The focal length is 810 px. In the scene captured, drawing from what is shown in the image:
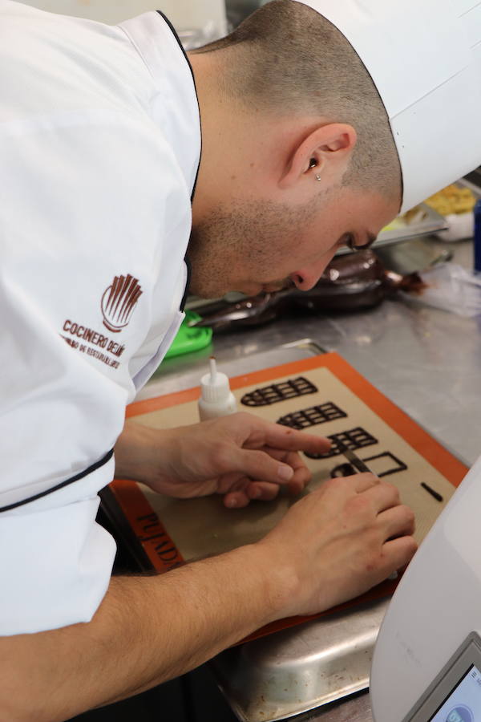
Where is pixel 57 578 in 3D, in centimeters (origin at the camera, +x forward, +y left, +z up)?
(65, 15, -17)

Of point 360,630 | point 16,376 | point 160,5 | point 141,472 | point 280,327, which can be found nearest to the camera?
point 16,376

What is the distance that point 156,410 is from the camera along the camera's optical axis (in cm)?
119

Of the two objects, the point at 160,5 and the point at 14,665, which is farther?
the point at 160,5

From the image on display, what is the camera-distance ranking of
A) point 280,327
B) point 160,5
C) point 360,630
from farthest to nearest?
1. point 160,5
2. point 280,327
3. point 360,630

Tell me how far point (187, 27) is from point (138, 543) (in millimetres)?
1714

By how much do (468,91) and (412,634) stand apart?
0.58 m

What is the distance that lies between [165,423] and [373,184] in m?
0.47

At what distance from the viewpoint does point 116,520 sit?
1001mm

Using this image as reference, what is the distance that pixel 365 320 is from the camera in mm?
1384

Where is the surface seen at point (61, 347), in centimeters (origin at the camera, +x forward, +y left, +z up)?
(61, 14, 1)

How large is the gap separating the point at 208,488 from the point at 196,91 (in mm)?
475

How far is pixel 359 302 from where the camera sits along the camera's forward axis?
54.4 inches

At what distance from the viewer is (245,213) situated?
862mm

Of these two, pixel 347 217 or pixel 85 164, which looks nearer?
pixel 85 164

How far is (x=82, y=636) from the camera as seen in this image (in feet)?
2.21

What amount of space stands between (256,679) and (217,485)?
0.29m

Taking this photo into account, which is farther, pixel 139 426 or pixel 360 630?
pixel 139 426

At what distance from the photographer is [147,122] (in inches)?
27.1

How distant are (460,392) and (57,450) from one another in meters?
0.70

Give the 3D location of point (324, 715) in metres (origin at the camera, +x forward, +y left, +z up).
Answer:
(0.72, -0.07, -0.31)

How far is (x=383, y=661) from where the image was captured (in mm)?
599

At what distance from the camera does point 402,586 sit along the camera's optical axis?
601 mm
